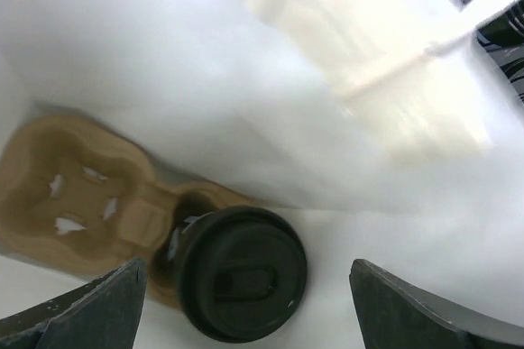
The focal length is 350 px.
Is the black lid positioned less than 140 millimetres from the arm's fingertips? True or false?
True.
